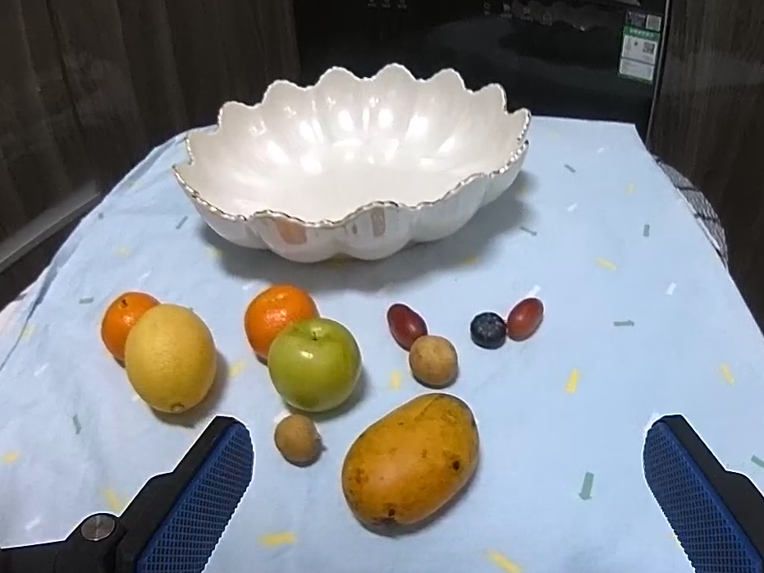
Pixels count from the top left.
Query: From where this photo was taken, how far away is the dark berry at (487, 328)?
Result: 28.8 cm or so.
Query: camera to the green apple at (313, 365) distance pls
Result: About 23.3 cm from the camera.
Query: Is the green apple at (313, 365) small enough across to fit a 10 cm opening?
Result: Yep
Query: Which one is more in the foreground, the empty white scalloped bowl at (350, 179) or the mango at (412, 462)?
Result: The mango is nearer.
